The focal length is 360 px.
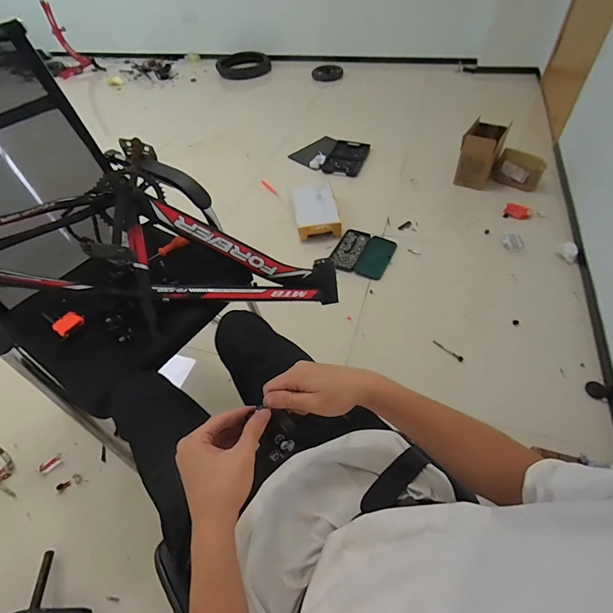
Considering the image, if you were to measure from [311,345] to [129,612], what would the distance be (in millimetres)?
858

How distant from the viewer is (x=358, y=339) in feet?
4.312

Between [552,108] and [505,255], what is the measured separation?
1090mm

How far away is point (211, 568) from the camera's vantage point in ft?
1.055

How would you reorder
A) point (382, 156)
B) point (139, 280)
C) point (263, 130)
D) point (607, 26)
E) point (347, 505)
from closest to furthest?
point (347, 505), point (139, 280), point (607, 26), point (382, 156), point (263, 130)

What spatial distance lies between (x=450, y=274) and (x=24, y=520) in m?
1.589

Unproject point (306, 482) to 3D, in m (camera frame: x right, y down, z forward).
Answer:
(0.000, 0.223, 0.461)

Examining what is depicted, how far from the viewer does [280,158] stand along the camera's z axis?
2.110 metres

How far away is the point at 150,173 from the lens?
2.874 ft

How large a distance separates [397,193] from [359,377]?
164.7 cm

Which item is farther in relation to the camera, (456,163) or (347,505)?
(456,163)

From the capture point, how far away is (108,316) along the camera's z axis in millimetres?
819

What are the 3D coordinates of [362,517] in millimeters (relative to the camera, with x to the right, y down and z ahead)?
(57, 214, 368)

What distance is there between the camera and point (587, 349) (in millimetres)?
1130

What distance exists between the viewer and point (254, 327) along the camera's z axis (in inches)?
29.40

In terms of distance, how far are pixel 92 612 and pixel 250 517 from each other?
0.685 m

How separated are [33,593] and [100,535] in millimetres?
157

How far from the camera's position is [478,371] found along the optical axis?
3.936 ft

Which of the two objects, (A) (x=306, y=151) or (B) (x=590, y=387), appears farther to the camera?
(A) (x=306, y=151)

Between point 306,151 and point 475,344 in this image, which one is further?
point 306,151

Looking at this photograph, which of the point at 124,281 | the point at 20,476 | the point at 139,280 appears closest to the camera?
the point at 139,280

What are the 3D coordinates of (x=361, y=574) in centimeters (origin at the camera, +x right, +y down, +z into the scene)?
(4.9, 24.1, 32.6)

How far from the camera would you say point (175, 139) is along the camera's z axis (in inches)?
99.34
